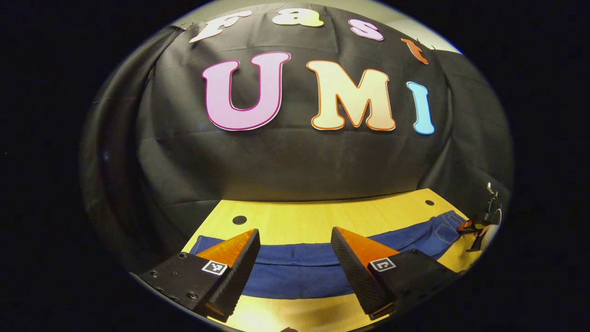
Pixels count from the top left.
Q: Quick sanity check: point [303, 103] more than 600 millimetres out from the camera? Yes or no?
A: No
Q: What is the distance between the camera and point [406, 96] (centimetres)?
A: ~36.6 centimetres
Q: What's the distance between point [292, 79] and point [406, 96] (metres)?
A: ~0.425 metres
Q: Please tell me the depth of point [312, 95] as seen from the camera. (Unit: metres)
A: ~0.382 metres
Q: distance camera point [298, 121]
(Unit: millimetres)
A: ~420 millimetres
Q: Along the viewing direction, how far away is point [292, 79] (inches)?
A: ~14.1 inches
